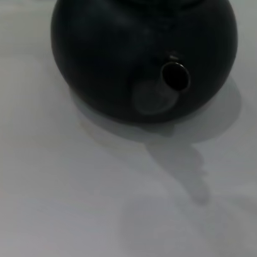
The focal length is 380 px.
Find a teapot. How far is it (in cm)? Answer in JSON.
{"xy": [115, 53], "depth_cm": 22.6}
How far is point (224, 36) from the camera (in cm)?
24.5
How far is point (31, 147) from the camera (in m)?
0.257
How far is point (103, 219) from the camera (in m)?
0.226
